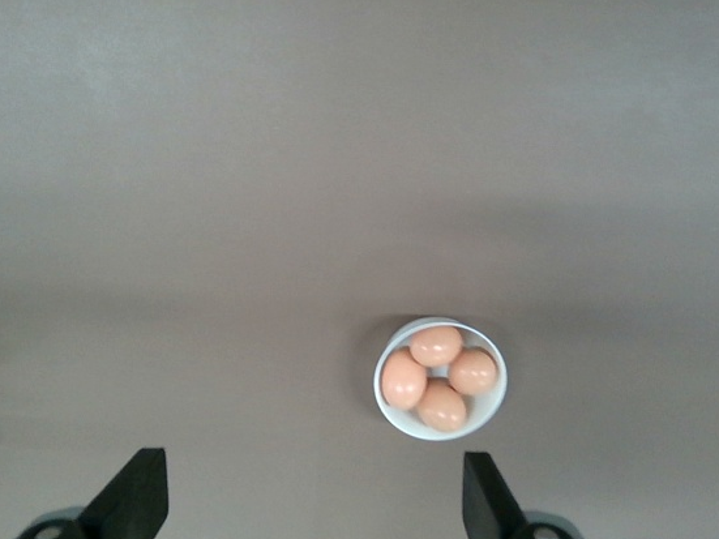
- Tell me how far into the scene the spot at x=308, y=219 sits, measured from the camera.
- Roughly 46.0 cm.
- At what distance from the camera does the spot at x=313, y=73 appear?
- Roughly 42.4 cm.
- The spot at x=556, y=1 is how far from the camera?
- Roughly 41.3 cm.
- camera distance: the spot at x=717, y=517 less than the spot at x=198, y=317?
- No.
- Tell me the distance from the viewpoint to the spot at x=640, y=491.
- Roughly 55.8 cm.
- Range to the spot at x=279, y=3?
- Roughly 40.8 cm.
